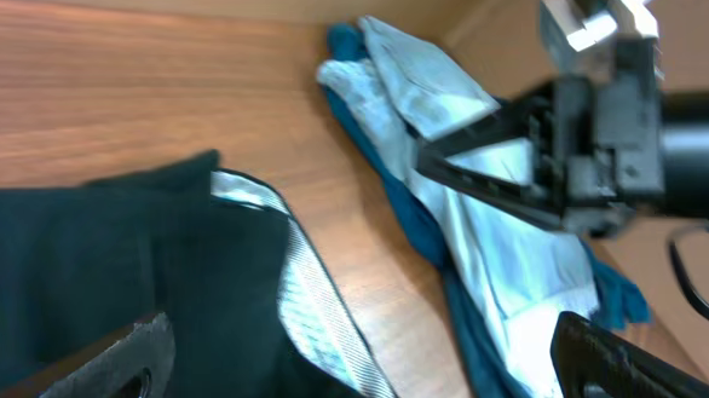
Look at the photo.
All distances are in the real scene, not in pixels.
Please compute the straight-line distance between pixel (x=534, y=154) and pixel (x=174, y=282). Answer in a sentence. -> Taking depth into account, pixel (x=534, y=154) and pixel (x=174, y=282) are 19.7 centimetres apart.
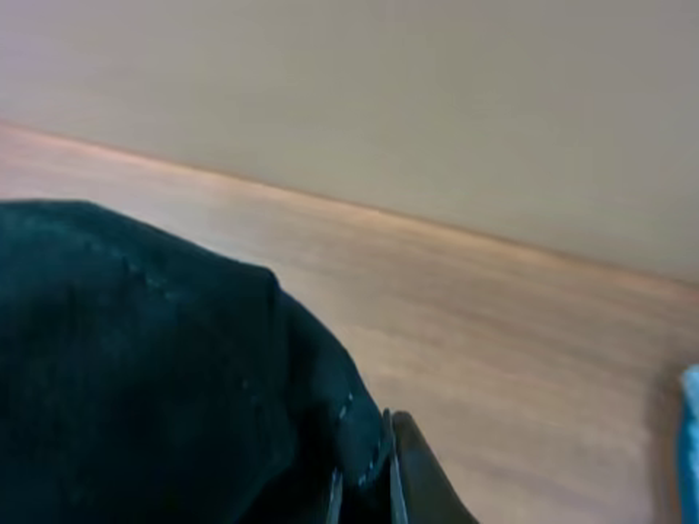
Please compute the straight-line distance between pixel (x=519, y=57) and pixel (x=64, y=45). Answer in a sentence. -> Taking depth into account, pixel (x=519, y=57) and pixel (x=64, y=45) are 41.8 centimetres apart.
